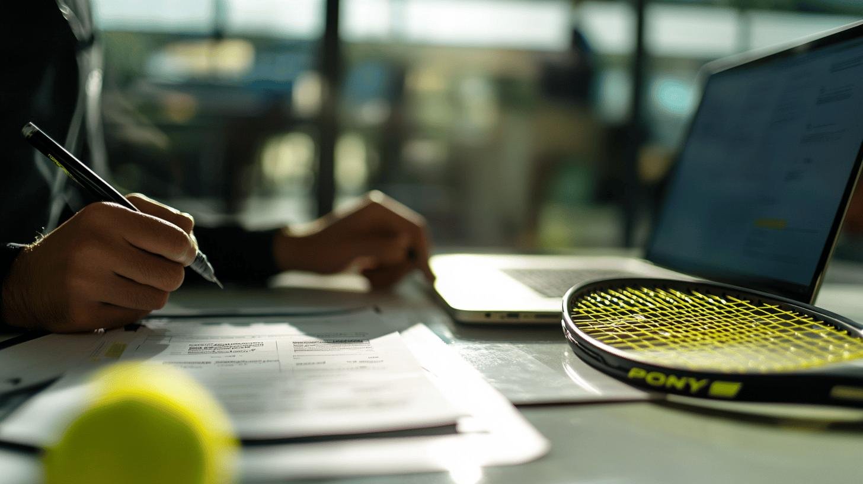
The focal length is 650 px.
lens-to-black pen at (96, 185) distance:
0.339 metres
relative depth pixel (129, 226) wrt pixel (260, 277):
-0.185 metres
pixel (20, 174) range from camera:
0.436 metres
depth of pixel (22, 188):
0.439 metres
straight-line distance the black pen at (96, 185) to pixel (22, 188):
0.143 metres
